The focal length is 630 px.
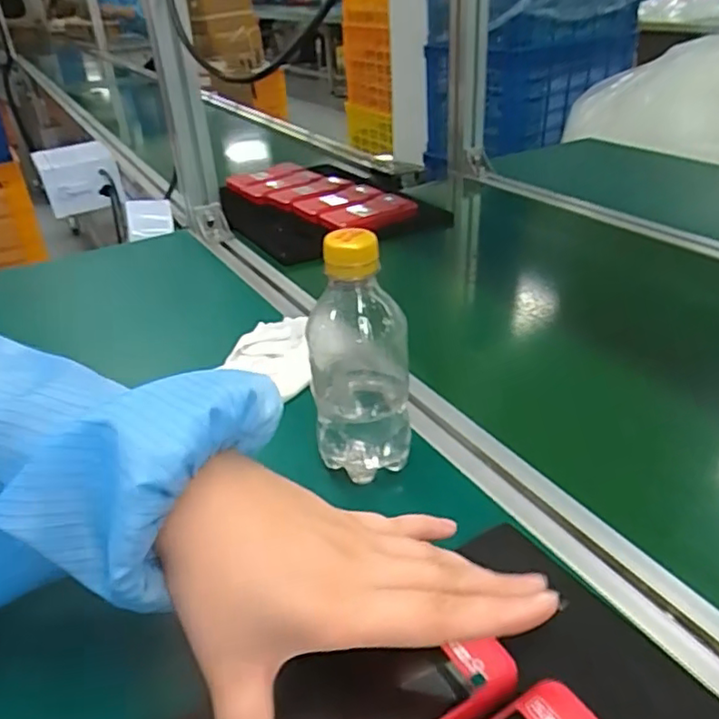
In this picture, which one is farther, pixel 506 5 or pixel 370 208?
pixel 506 5

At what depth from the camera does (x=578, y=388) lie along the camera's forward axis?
1.031 metres

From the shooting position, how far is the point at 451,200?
1.112 m

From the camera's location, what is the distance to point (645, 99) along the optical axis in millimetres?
1606

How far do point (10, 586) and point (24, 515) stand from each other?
0.053 meters

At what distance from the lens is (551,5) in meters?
2.492

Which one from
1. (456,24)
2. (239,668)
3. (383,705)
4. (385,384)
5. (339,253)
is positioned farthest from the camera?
(456,24)

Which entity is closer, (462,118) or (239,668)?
(239,668)

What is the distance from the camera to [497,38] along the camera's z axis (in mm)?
2421

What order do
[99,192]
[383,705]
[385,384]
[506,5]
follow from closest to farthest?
[383,705] < [385,384] < [99,192] < [506,5]

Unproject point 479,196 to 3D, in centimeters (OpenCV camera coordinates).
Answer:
(20.4, -27.7, 107.4)

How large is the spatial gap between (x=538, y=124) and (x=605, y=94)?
86.7 cm

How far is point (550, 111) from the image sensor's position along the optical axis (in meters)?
2.676

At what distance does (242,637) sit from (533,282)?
100.5 cm

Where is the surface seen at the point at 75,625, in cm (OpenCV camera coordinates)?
(-15.2, 14.2, 33.9)

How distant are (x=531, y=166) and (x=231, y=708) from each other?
3.944 ft

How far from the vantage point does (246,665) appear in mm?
240

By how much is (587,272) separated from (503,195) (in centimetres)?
19.1

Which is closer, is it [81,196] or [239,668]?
[239,668]

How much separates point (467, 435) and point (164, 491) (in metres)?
0.270

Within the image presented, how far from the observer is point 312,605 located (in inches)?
9.63

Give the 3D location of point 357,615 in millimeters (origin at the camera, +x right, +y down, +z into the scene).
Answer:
(-1, 99, 246)

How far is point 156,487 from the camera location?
0.228 meters
